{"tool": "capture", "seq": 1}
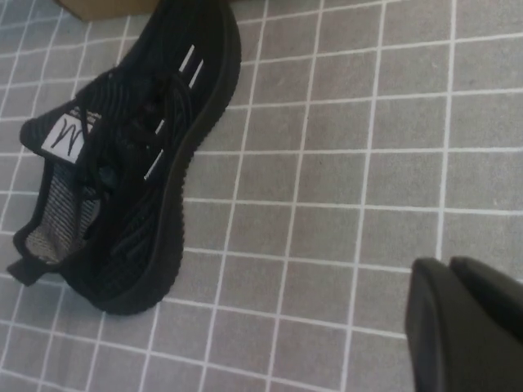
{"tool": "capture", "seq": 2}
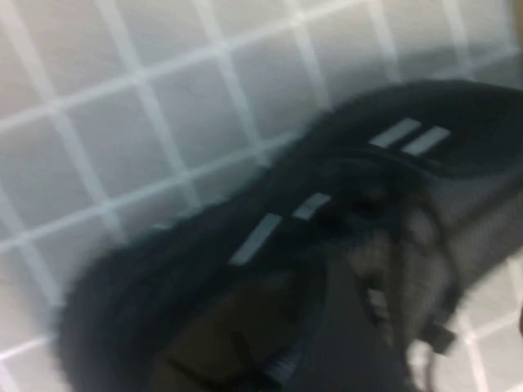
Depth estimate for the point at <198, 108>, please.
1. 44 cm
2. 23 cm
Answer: 2
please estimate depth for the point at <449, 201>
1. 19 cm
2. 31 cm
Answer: 1
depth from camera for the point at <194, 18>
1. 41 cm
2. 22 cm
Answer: 2
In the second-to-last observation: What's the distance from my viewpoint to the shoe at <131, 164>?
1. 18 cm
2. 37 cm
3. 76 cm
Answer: 2
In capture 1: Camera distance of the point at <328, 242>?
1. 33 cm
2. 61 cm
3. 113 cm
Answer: 1
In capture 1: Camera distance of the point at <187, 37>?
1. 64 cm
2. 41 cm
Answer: 2
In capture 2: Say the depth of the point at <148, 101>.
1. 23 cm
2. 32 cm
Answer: 1
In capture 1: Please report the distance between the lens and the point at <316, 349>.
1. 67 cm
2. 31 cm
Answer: 2
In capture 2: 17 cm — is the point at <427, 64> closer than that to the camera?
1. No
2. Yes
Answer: 1
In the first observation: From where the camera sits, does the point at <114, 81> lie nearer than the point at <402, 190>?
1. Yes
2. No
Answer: 2
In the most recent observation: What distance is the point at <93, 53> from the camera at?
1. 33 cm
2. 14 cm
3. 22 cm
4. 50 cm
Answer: 3
